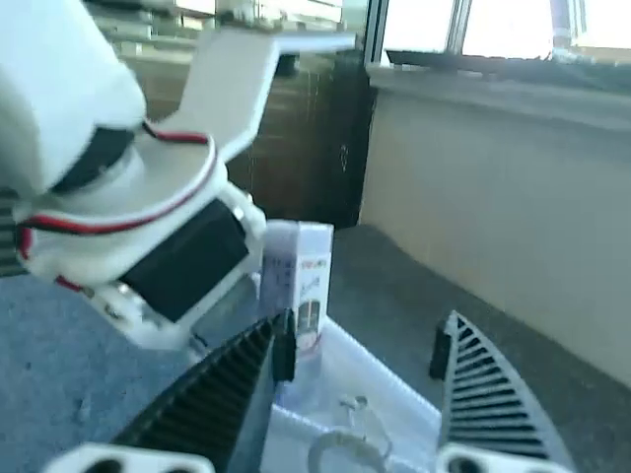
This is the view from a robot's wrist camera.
How far away from the viewer does the spot at pixel (570,420) sit? Report lengths in cm. Answer in JSON. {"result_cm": 37.9}
does the camera sit more than 80 cm from the spot at pixel (610,308)
Answer in JSON. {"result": false}
Say which is nearer to the lens: the spot at pixel (102,415) or the spot at pixel (123,41). Answer in JSON. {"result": "spot at pixel (102,415)"}
